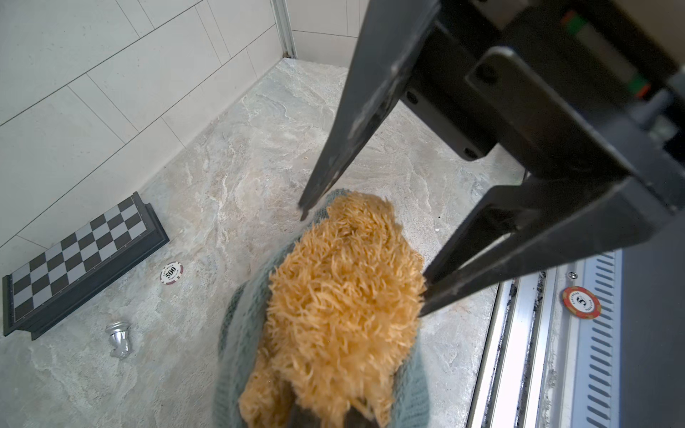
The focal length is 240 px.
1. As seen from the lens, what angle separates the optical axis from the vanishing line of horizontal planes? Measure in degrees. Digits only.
55
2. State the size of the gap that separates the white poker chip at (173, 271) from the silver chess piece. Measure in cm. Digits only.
7.0
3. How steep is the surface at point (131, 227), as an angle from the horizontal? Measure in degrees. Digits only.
0
